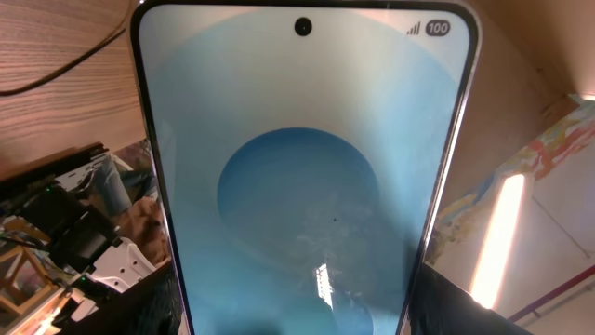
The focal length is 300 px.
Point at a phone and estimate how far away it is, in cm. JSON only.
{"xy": [304, 92], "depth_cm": 6.8}
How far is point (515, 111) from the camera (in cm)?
79.2
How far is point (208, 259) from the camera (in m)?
0.084
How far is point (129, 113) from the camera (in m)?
0.565
